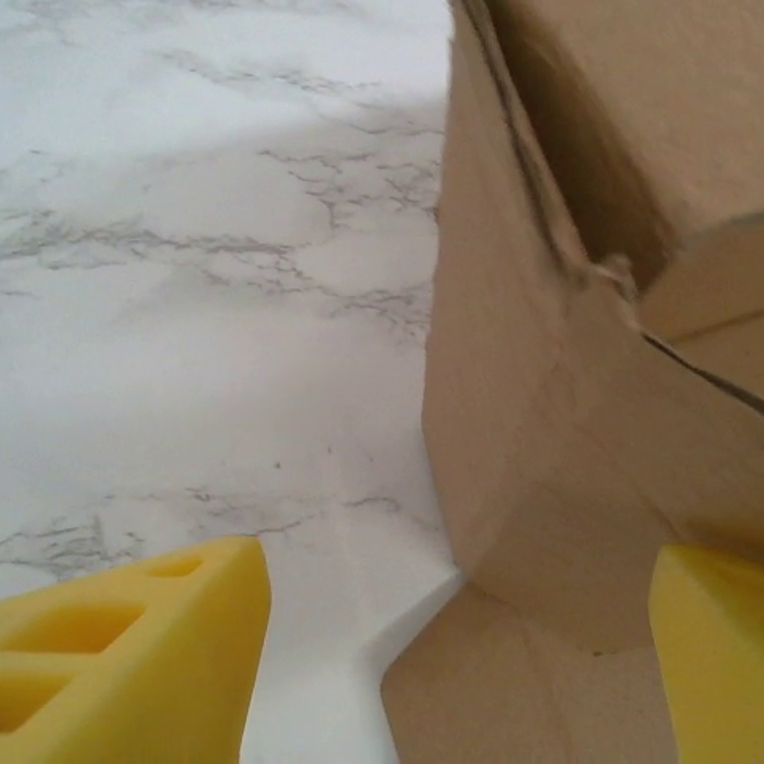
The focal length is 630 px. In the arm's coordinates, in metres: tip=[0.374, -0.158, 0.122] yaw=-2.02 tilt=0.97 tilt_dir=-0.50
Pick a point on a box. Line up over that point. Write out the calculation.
Box: pixel (689, 142)
Spot straight below the gripper: (435, 629)
Gap right in the picture ≈ 0.021 m
Gap up in the picture ≈ 0.038 m
Picture right, in the arm's axes = (cos(yaw), sin(yaw)) = (cos(-2.02), sin(-2.02)) = (-0.434, -0.901)
Picture up, in the arm's axes = (-sin(yaw), cos(yaw)) = (0.901, -0.434)
Move = gap right · picture right + gap up · picture up = 0.021 · (-0.434, -0.901) + 0.038 · (0.901, -0.434) = (0.025, -0.035) m
Goal = tip + move = (0.374, -0.158) + (0.025, -0.035) = (0.399, -0.193) m
Length of the move = √(0.025² + (-0.035)²) = 0.043 m
Lined up before the move (within 0.02 m)? 0.043 ≥ 0.02, so no
